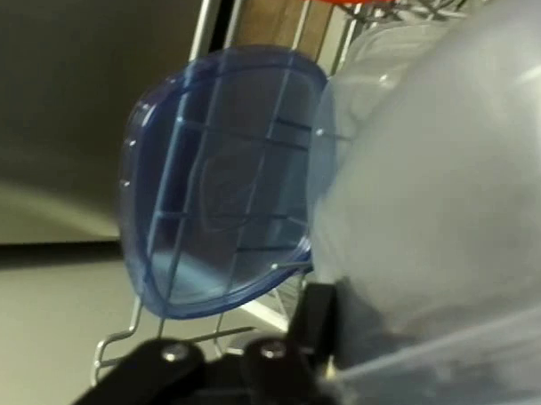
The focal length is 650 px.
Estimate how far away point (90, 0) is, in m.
0.91
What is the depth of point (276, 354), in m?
0.13
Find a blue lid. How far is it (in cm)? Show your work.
Pixel: (218, 136)
Edge pixels: (205, 315), (231, 48)
Apparent size = √((231 - 205)² + (315 - 48)²) = 268 px
Actual size ≈ 17.8 cm
Distance from the camera = focal length · actual size / apparent size = 650 · 17.8 / 268 = 43.2 cm
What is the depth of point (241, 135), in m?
0.43
